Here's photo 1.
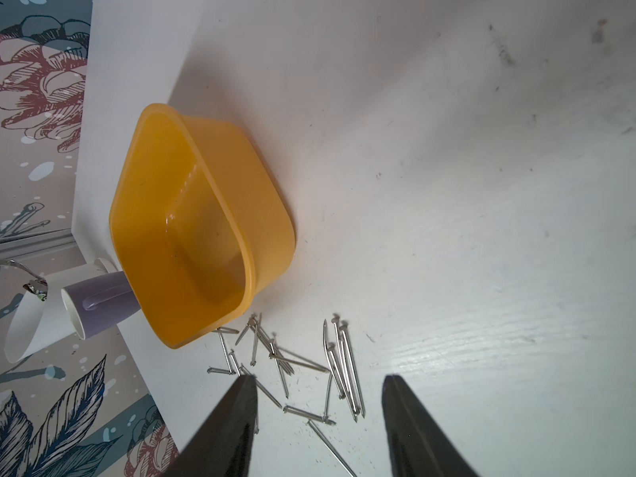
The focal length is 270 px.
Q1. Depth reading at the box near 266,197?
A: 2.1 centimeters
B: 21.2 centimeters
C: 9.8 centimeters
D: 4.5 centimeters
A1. B

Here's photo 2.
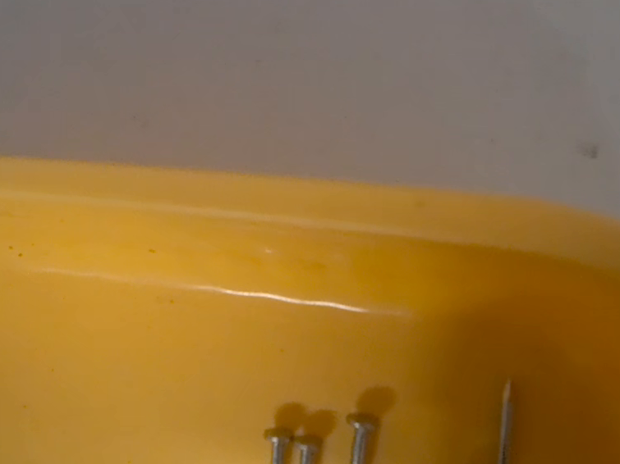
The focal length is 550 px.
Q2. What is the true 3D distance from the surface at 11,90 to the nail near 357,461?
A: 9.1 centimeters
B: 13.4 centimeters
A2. B

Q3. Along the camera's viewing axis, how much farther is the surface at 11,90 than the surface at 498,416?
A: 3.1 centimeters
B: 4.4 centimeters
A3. B

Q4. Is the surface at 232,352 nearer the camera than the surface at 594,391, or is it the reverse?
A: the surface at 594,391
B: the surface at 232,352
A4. A

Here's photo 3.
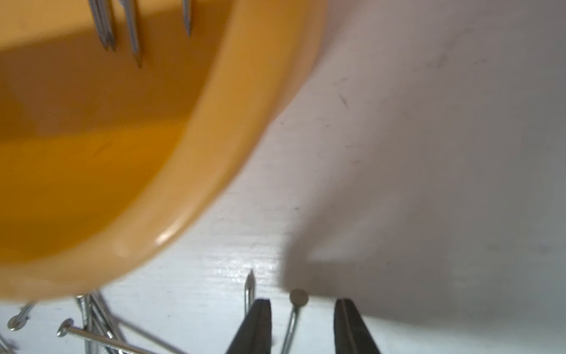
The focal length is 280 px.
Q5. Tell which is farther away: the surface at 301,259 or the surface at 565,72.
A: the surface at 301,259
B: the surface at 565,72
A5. A

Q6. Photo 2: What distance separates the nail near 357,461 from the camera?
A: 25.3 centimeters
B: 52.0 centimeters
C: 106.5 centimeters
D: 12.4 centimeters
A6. D

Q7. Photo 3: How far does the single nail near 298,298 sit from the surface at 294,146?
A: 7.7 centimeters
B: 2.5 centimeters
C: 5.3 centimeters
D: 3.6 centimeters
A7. C

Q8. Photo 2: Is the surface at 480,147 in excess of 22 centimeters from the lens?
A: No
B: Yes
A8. A

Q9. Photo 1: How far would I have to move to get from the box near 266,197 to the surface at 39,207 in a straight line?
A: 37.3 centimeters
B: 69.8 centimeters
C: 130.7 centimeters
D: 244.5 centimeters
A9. B

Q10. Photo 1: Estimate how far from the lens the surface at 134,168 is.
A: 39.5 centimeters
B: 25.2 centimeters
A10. B

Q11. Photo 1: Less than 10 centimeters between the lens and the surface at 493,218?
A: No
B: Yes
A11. A

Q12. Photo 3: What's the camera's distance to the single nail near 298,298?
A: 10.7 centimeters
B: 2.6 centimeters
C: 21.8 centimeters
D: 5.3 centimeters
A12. A

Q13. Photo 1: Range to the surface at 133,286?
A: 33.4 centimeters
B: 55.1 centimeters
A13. A

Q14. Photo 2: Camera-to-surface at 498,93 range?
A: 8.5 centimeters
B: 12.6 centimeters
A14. B

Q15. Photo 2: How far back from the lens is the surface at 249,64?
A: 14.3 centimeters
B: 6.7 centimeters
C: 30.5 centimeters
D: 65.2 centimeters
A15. A

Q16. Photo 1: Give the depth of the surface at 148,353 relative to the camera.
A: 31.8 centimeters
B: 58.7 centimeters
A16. B

